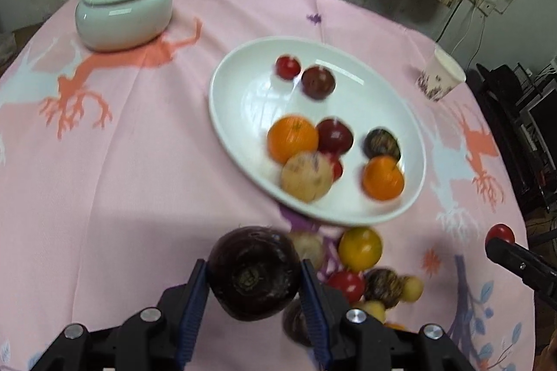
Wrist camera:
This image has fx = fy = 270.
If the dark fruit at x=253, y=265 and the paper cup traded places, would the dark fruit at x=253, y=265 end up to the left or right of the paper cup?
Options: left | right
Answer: right
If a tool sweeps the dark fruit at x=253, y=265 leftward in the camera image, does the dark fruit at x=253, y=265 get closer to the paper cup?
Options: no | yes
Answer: no
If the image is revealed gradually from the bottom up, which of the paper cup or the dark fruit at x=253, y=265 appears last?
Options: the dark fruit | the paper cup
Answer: the paper cup
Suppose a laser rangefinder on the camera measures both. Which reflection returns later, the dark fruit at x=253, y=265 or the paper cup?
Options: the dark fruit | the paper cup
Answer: the paper cup
